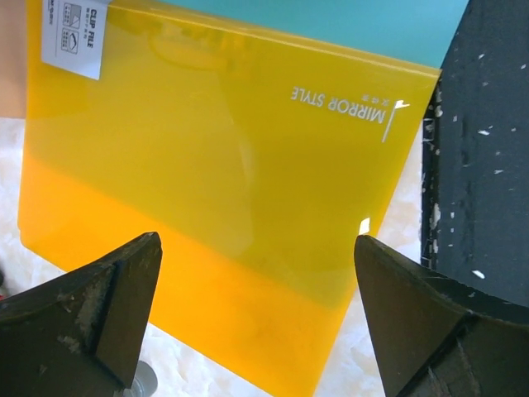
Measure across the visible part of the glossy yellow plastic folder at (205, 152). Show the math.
Physical size: about 23.7 cm
Opposite edges: (163, 329), (236, 23)
Size in the image = sqrt((236 - 163)^2 + (329 - 23)^2) = 315 px
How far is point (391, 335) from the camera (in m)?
0.11
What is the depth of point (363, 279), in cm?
13.7
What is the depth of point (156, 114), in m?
0.26
